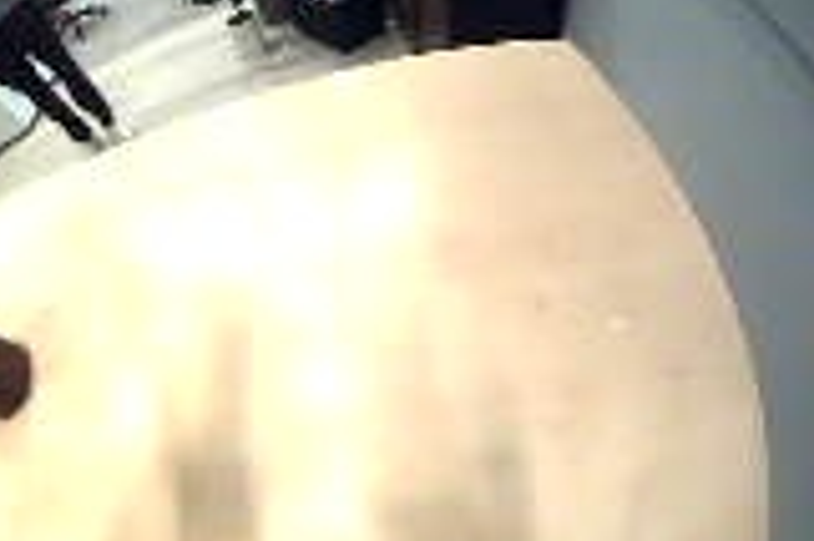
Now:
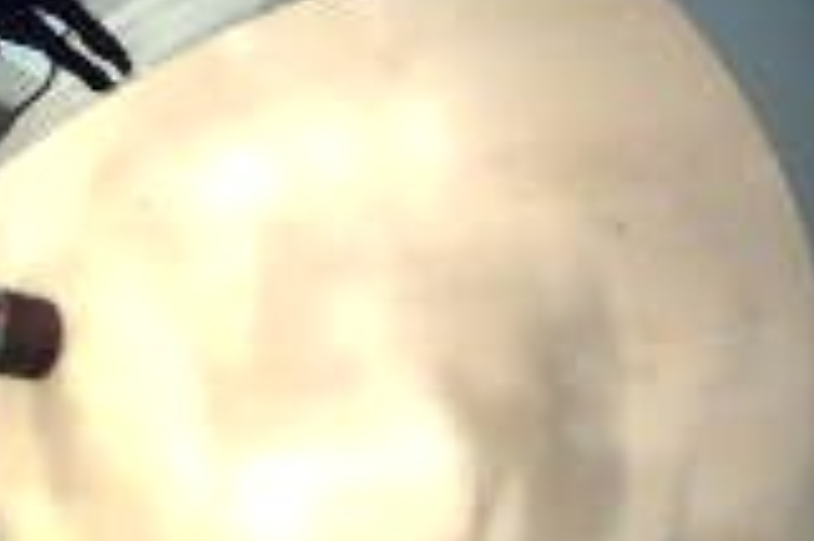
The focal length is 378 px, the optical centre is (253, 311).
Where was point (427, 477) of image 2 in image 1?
[367, 524]
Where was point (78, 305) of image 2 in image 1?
[47, 351]
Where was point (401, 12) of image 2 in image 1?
[365, 105]
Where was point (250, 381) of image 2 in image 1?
[209, 433]
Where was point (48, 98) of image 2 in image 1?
[29, 143]
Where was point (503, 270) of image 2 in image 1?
[437, 341]
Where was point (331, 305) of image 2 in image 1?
[285, 367]
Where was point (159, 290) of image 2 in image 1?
[129, 344]
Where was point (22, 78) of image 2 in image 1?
[8, 119]
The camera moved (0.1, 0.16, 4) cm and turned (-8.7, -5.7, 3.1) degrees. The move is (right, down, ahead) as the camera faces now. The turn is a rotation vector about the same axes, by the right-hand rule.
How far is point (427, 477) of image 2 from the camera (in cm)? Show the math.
Same point in image 1: (367, 524)
Lens distortion: too large to triangulate
Estimated depth ≈ 26.7 cm
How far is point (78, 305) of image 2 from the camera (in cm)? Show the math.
Same point in image 1: (47, 351)
Lens distortion: too large to triangulate
Estimated depth ≈ 48.7 cm
